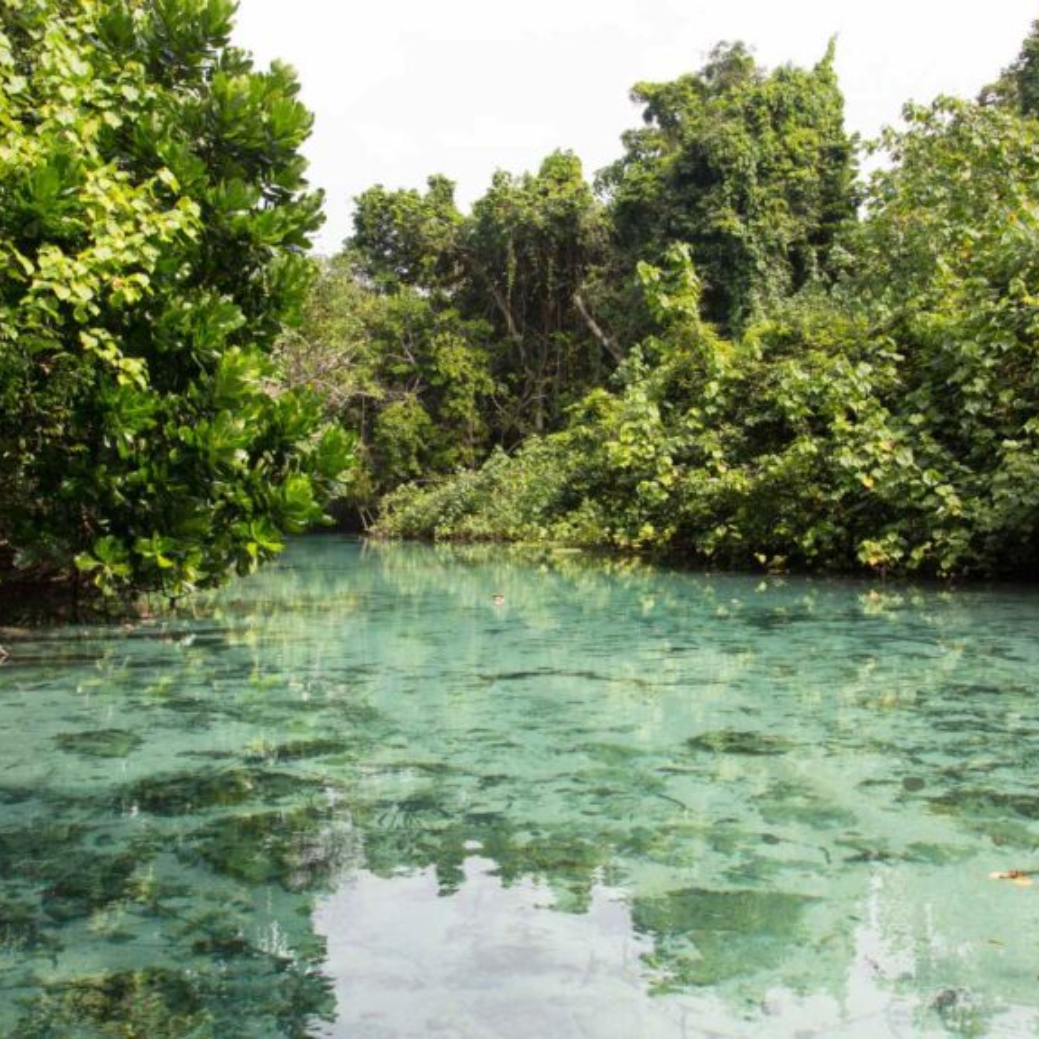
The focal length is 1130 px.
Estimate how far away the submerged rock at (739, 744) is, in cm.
417.6
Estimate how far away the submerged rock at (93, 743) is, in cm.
422.3
